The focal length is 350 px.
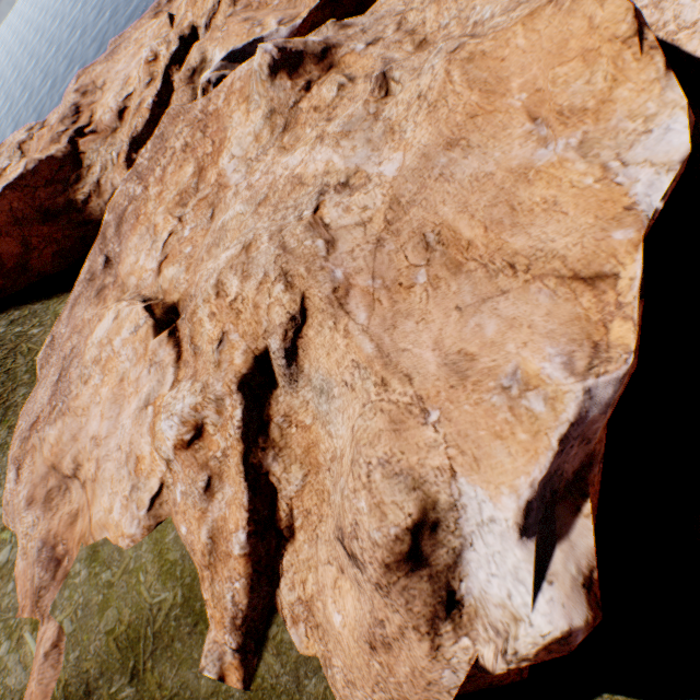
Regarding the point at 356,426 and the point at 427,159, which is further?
the point at 427,159

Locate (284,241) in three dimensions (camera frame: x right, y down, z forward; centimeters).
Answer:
(-303, -507, 1631)

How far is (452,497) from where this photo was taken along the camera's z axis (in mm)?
10094

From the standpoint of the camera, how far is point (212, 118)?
88.1ft

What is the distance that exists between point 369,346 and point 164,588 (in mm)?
13876

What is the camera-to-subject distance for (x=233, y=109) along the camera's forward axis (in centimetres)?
2628

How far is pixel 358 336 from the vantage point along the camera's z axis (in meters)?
13.4

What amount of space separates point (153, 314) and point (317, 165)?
13.0 metres

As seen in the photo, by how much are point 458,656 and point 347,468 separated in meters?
6.00

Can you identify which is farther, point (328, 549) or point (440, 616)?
point (328, 549)

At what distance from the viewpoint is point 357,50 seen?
74.4 feet

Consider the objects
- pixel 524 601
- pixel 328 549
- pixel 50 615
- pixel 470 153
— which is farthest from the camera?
pixel 50 615

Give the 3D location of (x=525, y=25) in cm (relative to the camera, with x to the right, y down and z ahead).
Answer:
(715, -1320, 1425)

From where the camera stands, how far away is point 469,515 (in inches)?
393

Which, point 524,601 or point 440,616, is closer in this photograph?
point 524,601

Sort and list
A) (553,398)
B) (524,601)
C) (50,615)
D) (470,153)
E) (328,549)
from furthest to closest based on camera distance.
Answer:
(50,615) > (470,153) > (328,549) > (553,398) > (524,601)

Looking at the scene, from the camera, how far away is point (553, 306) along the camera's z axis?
11727mm

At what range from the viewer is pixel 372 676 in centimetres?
1121

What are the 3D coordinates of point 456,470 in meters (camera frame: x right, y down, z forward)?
(3.07, 3.48, 10.07)

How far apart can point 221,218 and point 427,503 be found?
21509 mm

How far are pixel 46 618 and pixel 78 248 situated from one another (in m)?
32.9

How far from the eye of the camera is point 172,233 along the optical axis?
2534 centimetres

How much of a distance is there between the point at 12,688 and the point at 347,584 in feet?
52.5
